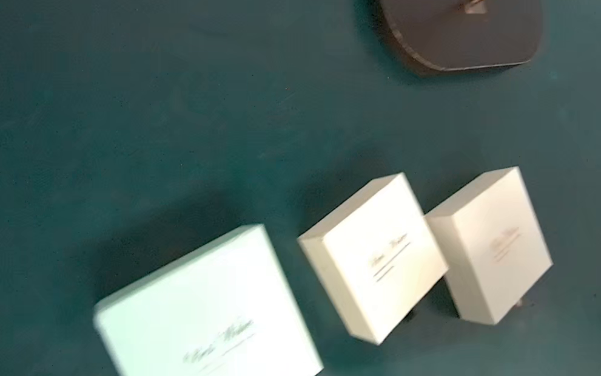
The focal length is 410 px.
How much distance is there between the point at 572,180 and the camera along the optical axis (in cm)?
42.6

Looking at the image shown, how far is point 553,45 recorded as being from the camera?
439 mm

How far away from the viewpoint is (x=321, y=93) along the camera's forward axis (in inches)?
11.98

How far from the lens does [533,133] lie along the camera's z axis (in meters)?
0.406

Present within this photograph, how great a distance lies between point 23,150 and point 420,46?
27.4 centimetres

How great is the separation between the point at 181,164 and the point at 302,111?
0.300ft

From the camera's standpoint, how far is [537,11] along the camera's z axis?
39.5cm

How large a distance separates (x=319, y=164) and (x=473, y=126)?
0.170 meters

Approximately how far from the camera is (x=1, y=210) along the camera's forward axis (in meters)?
0.219

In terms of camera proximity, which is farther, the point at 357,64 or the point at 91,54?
the point at 357,64

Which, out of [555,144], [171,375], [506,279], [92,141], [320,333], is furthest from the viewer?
[555,144]

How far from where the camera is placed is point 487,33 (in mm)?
361

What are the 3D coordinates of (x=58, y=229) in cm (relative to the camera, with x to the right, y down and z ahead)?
(-12.5, 2.1, 22.8)

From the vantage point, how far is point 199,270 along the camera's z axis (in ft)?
0.719

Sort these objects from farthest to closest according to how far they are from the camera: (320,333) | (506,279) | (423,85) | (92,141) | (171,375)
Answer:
(423,85) > (506,279) > (320,333) > (92,141) > (171,375)

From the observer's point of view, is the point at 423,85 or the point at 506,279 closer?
the point at 506,279

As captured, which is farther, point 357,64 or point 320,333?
point 357,64

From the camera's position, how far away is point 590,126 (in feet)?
1.489

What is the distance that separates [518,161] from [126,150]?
35.2 cm

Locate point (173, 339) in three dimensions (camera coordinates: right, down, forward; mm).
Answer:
(-62, 70, 209)

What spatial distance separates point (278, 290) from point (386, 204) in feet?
0.303

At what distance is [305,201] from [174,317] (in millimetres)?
115

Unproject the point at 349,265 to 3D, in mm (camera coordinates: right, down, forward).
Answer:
(32, 46, 257)
